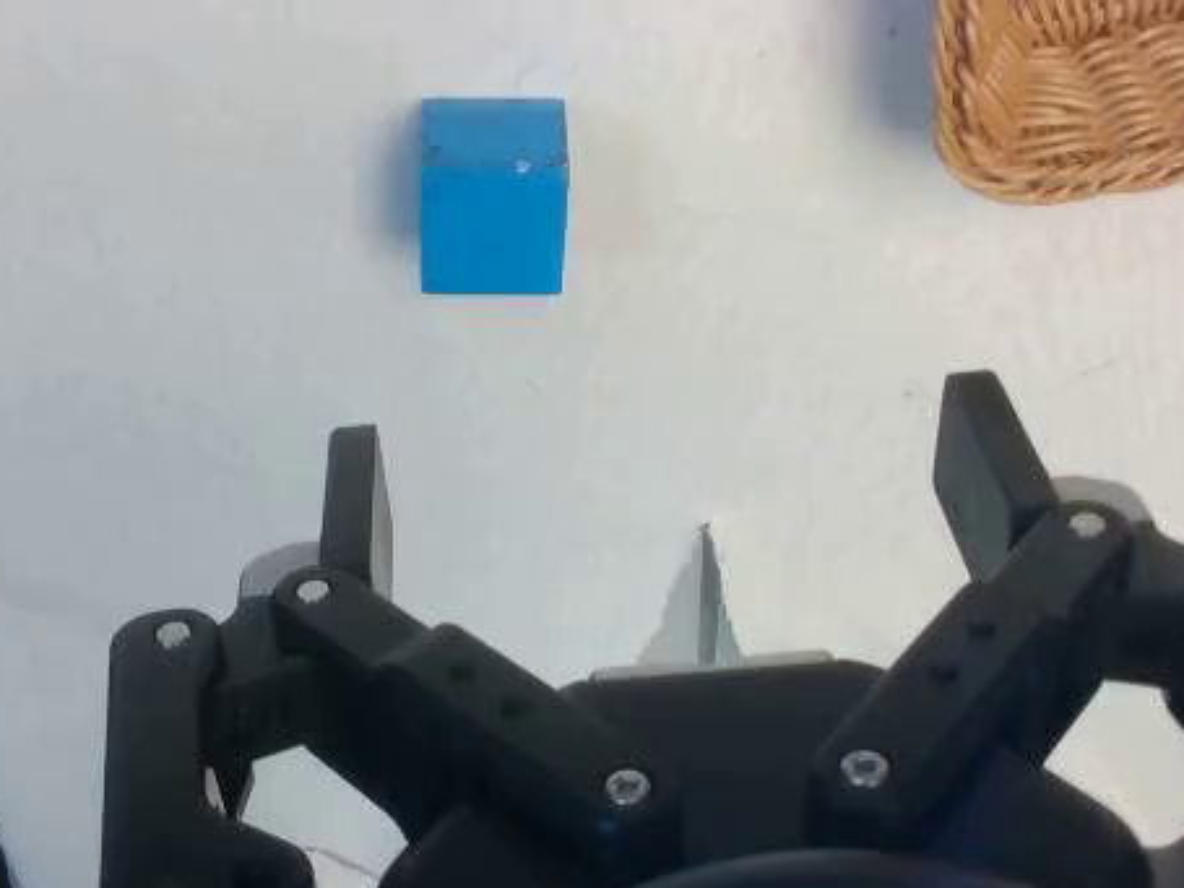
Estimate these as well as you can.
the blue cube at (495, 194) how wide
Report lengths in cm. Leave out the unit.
4.9
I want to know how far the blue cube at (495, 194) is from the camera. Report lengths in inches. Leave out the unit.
20.8
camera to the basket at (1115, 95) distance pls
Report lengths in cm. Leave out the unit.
51.7
